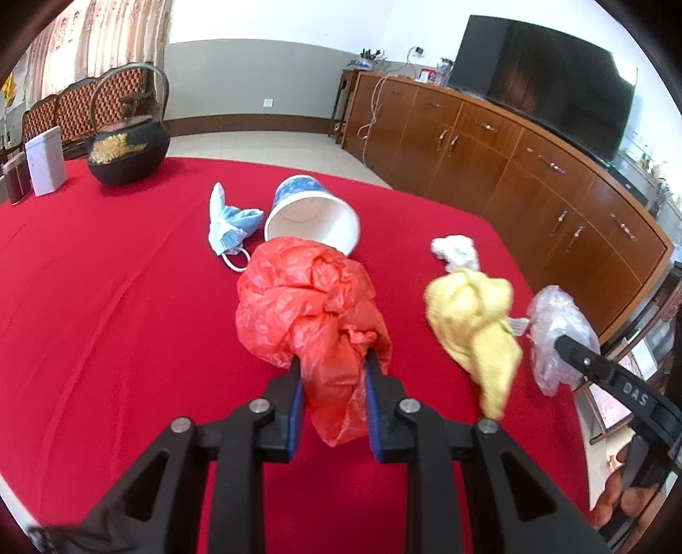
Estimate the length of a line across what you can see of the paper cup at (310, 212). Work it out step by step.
Actual span ~ 6.8 cm
Opposite edges: (272, 205), (359, 221)
Apparent span = sqrt((359 - 272)**2 + (221 - 205)**2) = 88 px
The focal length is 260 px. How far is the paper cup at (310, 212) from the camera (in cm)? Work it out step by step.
Depth = focal length * actual span / apparent span = 260 * 6.8 / 88 = 20.1 cm
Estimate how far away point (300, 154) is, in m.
1.81
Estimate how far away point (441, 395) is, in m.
0.16
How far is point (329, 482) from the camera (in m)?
0.11
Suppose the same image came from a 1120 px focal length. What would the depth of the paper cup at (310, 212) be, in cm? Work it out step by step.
Depth = focal length * actual span / apparent span = 1120 * 6.8 / 88 = 86.5 cm
